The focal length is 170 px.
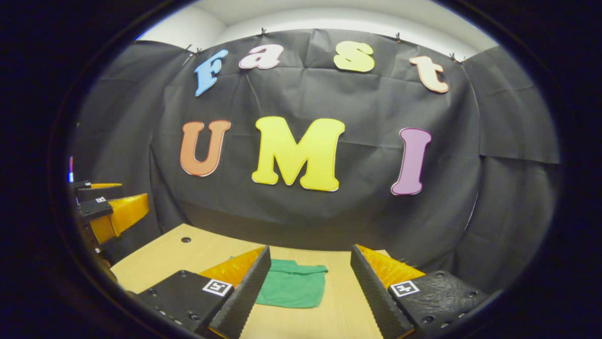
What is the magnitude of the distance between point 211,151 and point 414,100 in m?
0.740

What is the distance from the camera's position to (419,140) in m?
0.426

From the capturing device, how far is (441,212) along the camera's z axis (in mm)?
433

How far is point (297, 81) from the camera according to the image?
0.471 m

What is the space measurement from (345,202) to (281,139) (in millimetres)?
298

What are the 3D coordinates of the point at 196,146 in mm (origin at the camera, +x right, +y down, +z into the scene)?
(-404, -105, 538)

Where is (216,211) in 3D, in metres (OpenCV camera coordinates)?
(-0.332, 0.181, 0.562)

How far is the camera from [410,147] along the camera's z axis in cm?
43.5

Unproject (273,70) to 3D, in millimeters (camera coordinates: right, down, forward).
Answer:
(-104, -394, 476)

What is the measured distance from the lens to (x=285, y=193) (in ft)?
1.677

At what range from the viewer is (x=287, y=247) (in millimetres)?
548

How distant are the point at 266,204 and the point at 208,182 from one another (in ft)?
0.807

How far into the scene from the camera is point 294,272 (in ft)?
1.303

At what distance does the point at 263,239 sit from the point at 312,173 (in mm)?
338

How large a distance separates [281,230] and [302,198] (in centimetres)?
15.8

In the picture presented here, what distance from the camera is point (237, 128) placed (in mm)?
515

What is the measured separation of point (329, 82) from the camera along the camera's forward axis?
45.8cm

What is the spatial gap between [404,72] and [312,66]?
0.342 metres
